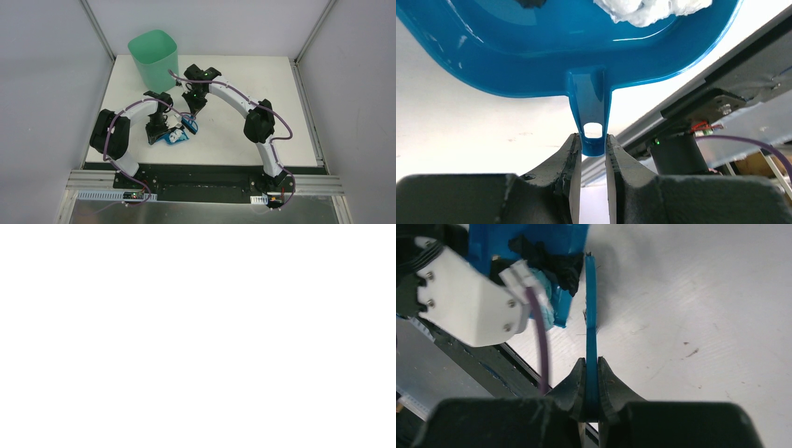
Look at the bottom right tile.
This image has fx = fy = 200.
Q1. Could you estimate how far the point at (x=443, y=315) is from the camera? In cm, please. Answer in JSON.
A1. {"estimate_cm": 14}

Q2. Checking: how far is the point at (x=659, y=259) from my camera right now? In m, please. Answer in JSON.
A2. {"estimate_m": 0.19}

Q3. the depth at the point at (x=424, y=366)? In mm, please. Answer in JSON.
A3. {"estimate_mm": 464}

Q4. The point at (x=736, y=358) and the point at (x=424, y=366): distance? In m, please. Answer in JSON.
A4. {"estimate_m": 0.61}

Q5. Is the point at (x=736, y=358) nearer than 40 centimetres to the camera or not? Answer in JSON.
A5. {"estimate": true}

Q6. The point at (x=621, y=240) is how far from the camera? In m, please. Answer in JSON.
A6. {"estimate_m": 0.20}

